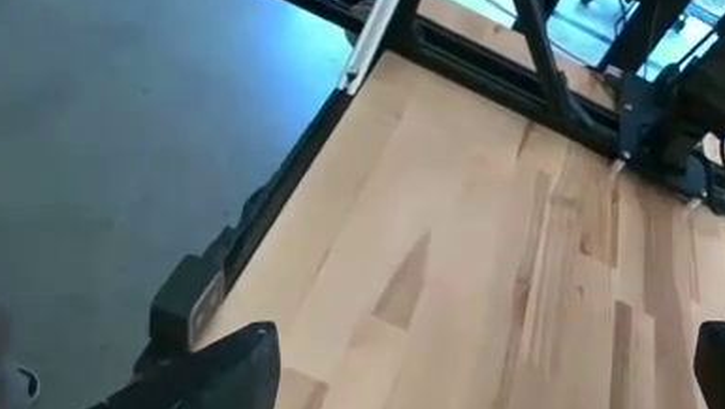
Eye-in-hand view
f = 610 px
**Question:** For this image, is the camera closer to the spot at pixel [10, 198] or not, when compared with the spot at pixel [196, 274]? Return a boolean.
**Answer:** false

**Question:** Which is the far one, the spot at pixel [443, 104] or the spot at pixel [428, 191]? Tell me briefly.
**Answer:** My answer is the spot at pixel [443, 104].

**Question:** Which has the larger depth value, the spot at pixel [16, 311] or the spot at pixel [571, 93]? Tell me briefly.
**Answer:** The spot at pixel [16, 311].

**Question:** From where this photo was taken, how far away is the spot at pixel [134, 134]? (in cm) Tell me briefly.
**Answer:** It's about 168.3 cm away.

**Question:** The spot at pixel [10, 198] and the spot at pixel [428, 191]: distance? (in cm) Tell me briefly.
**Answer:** approx 121.2 cm

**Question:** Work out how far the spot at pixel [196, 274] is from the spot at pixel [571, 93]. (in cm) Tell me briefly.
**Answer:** About 55.1 cm.

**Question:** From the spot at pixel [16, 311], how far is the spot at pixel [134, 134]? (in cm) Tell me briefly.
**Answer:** 56.2 cm

